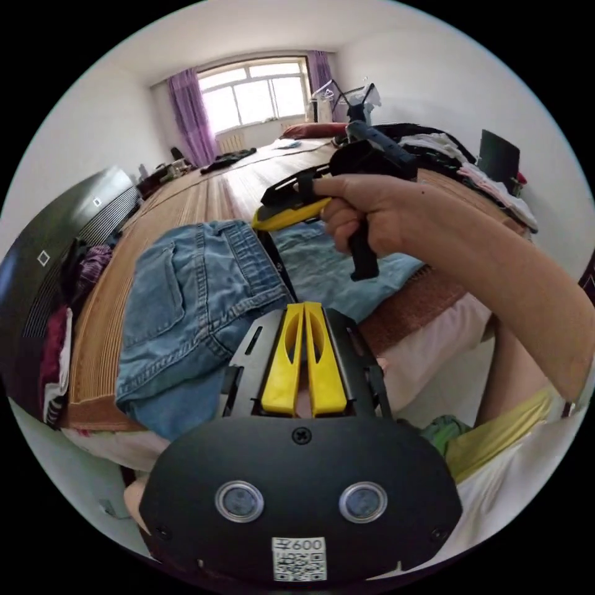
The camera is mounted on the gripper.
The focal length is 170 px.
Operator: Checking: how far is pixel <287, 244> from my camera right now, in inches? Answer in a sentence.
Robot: It's about 17.6 inches away.
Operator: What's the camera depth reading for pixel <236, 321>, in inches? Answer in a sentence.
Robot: Its depth is about 11.7 inches.
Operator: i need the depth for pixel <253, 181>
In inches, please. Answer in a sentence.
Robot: The camera is 36.2 inches from pixel <253, 181>.
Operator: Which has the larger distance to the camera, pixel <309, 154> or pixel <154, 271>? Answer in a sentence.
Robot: Pixel <309, 154> sits farther back.
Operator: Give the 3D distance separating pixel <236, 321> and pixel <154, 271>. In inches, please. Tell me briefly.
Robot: Looks like 15.0 inches.
